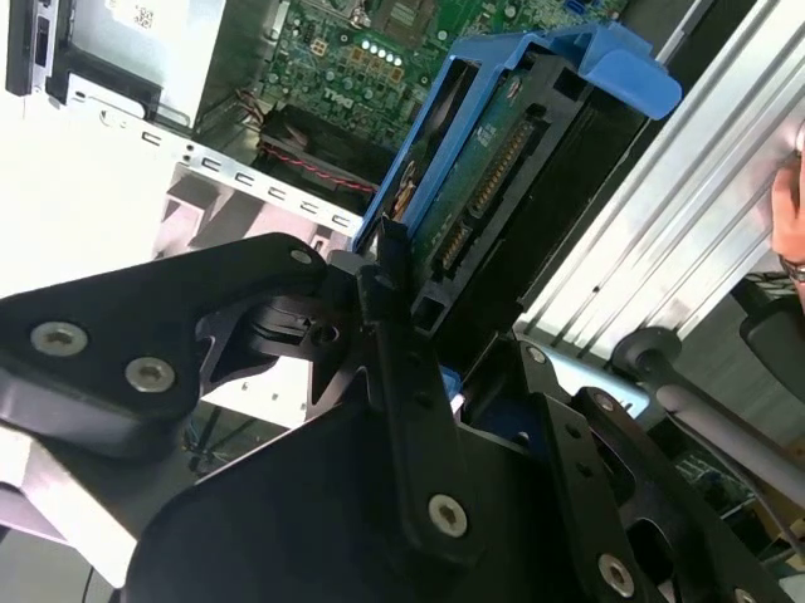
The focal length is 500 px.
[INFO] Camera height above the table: 483 mm
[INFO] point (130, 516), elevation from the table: 446 mm
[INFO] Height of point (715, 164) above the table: 0 mm
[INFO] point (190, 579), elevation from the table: 455 mm
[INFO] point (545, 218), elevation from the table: 378 mm
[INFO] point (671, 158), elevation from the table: 0 mm
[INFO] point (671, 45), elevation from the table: 171 mm
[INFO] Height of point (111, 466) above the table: 440 mm
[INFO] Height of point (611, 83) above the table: 379 mm
